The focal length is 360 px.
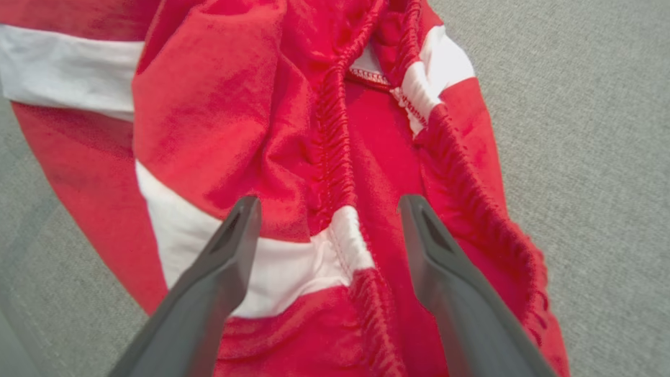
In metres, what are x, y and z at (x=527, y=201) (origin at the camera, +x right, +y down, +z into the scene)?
(0.075, 0.005, 0.141)

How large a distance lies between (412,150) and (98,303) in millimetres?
145

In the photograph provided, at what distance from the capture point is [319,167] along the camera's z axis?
0.132 metres

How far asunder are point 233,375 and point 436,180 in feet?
0.328

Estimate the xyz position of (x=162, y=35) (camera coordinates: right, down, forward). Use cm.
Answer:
(-5.5, -4.9, 10.9)

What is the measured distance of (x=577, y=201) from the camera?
14.1cm

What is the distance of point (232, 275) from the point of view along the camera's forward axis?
0.268 ft

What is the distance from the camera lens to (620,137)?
0.157m

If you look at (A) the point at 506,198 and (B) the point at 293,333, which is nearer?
(B) the point at 293,333

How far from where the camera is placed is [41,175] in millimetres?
167

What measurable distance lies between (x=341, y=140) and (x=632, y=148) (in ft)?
0.420

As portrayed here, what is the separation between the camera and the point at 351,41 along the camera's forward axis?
0.144 metres

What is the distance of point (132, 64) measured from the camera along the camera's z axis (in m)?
0.118

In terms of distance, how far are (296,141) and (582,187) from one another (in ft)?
0.375

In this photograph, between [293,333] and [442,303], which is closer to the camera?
[442,303]

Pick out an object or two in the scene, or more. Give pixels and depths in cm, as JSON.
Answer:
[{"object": "garment", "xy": [230, 85], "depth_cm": 11.2}]

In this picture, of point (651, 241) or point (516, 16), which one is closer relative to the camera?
point (651, 241)

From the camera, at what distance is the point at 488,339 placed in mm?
63
